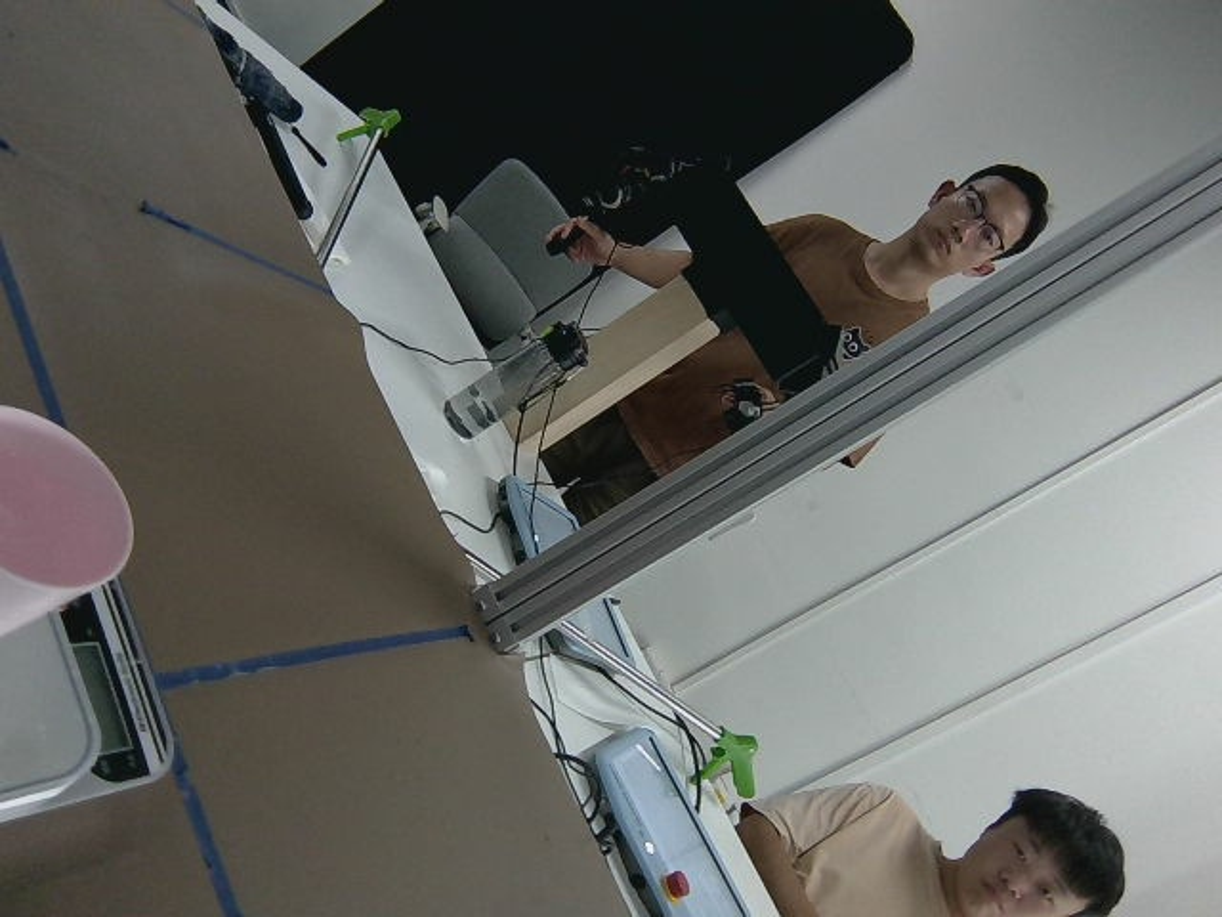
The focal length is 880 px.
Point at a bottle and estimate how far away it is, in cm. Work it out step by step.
Position in the image: (516, 381)
Endpoints: (453, 425), (583, 335)
Span in pixels = sqrt((583 - 453)^2 + (425 - 335)^2) = 158 px
Real span ≈ 24.0 cm
Depth = focal length * real span / span in pixels = 880 * 24.0 / 158 = 133.7 cm
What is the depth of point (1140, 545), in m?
2.360
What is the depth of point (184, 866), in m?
0.421
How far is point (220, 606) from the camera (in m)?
0.538
